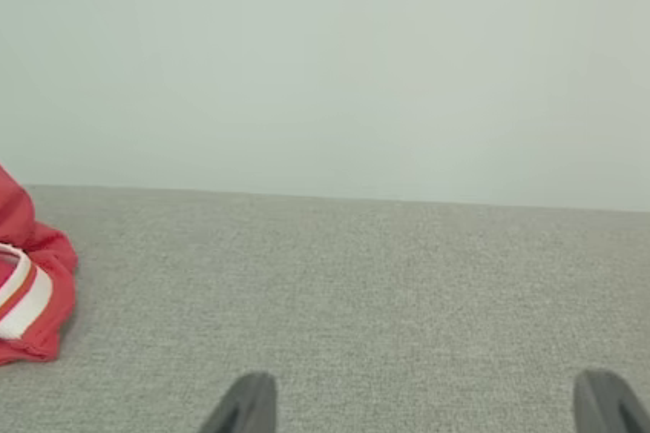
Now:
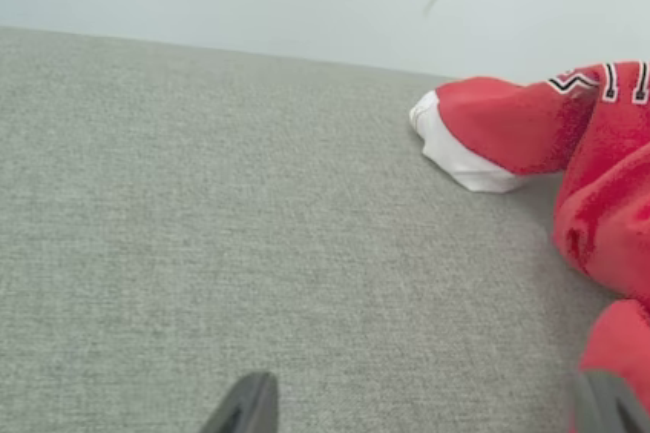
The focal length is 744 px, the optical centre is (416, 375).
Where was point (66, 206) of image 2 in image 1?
[477, 362]
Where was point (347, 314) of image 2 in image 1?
out of view
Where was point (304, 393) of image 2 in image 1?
out of view
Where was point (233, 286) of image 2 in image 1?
out of view
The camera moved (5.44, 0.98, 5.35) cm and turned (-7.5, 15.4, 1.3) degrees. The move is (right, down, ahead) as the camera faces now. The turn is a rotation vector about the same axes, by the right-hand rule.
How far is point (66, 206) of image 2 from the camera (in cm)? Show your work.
Same point in image 1: (477, 362)
Lens distortion: small
With the camera's turn undone = (477, 362) rotated by (7.5, -15.4, -1.3) degrees = (273, 263)
Disparity in x = 273 - 66 = 207 px
Pixels from centre = 273 - 416 = -143 px
Depth = (focal length * move right - pixels from centre * move ahead) / disparity = (744 * 5.44 - (-143) * 5.35) / 207 = (4047.36 - (-765.05)) / 207 = 4812.41 / 207 = 23.2 cm
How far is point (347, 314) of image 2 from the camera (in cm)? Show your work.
Same point in image 1: out of view, so can't triangulate
Estimated depth ~ 22.1 cm
